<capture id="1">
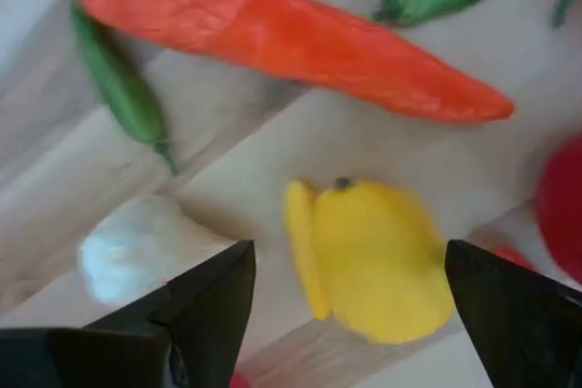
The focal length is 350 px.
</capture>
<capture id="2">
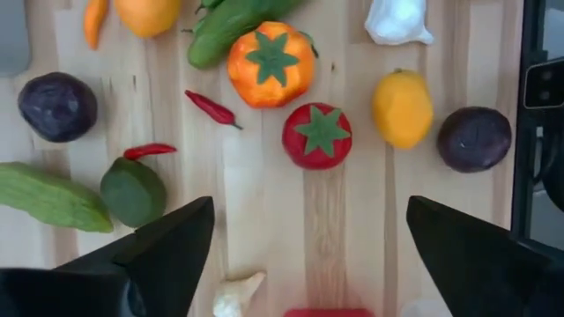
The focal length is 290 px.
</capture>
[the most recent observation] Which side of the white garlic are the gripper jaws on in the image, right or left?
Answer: Left
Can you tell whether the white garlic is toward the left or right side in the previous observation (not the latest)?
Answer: Left
